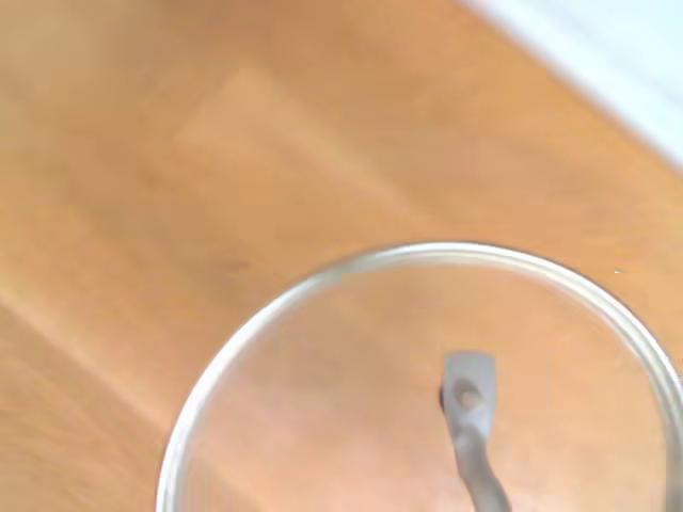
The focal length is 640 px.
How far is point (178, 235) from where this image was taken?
28.3cm

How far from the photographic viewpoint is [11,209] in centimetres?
27.6

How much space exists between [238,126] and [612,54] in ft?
0.634

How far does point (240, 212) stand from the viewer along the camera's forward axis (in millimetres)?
288

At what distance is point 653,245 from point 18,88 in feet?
0.994

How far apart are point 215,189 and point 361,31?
104 millimetres

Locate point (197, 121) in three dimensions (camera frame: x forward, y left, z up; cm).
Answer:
(29.1, 6.9, 6.3)

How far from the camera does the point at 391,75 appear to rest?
0.307 metres

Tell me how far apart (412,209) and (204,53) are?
0.120 m

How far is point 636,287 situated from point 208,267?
201mm

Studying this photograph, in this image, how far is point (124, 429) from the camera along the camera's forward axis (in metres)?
0.265

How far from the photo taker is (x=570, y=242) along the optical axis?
12.05 inches

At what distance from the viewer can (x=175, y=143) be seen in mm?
289

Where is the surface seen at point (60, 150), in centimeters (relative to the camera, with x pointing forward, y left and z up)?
(28.3, 12.7, 4.8)

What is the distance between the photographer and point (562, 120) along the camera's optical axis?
1.042 ft

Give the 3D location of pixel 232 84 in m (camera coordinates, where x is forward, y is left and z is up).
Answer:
(0.295, 0.054, 0.081)

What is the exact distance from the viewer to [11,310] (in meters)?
0.270

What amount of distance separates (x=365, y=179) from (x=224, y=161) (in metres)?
0.065
